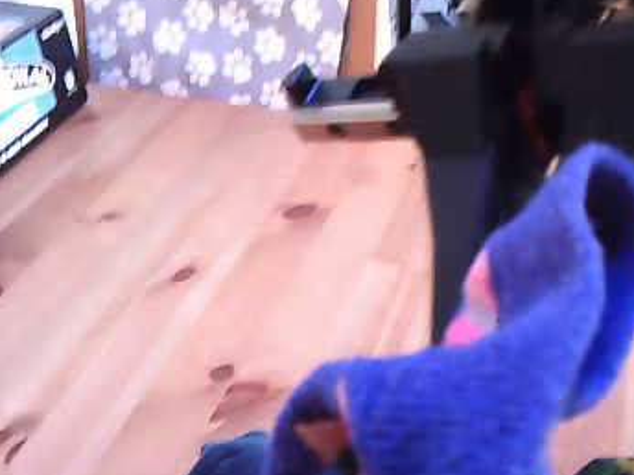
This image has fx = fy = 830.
If I'm looking through this camera, how far away is the spot at pixel (249, 417)? A rough figure will do. Use a full sentence.

In camera coordinates, the spot at pixel (249, 417) has a depth of 49 centimetres.

If I'm looking through this camera, how far away is the spot at pixel (323, 104)? A rough figure will do. Use a full sentence.

In camera coordinates, the spot at pixel (323, 104) has a depth of 23 centimetres.

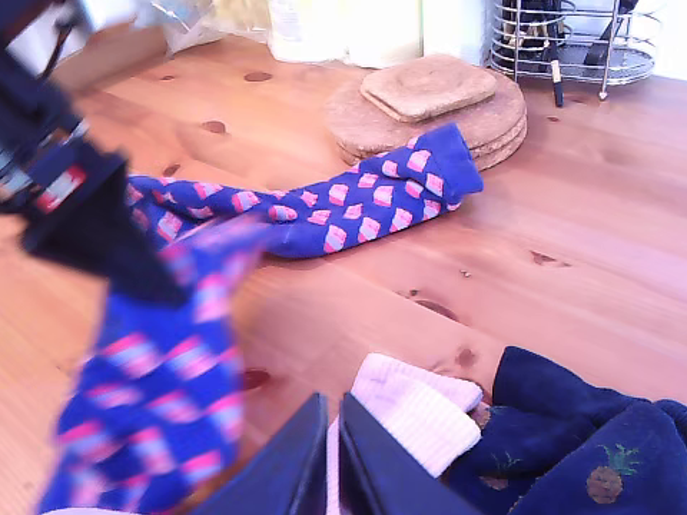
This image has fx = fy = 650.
If I'm looking through this camera, how far away is the wooden table located at (600, 218)? A rough figure will do. Use a full sentence.

In camera coordinates, the wooden table located at (600, 218) has a depth of 50 centimetres.

If I'm looking through this camera, how far away is the round cork mats located at (371, 126)? A rough figure will do. Use a full sentence.

In camera coordinates, the round cork mats located at (371, 126) has a depth of 58 centimetres.

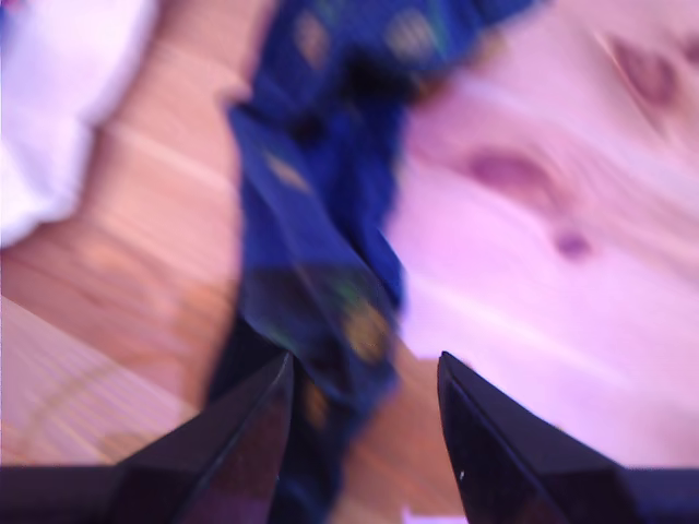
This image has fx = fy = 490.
If I'm looking through this camera, how far away is the blurred navy dotted sock located at (317, 251)? A rough figure will do. Use a full sentence.

In camera coordinates, the blurred navy dotted sock located at (317, 251) has a depth of 19 centimetres.

If I'm looking through this camera, how far away is the spot at pixel (391, 430)? A rough figure will do. Use a full sentence.

In camera coordinates, the spot at pixel (391, 430) has a depth of 20 centimetres.

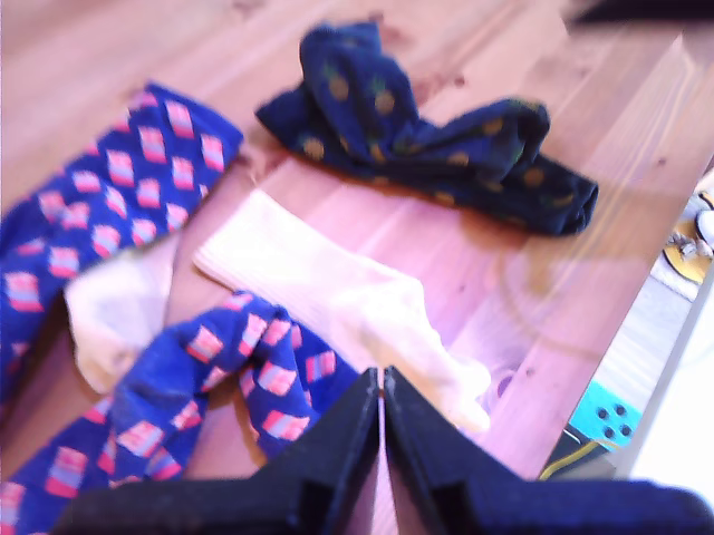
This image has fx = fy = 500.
If I'm looking through this camera, how far away is the cream ribbed sock located at (346, 301)? A rough figure will do. Use a full sentence.

In camera coordinates, the cream ribbed sock located at (346, 301) has a depth of 34 centimetres.

If I'm looking through this camera, how far away is the wooden table located at (100, 56)? A rough figure will do. Use a full sentence.

In camera coordinates, the wooden table located at (100, 56) has a depth of 43 centimetres.

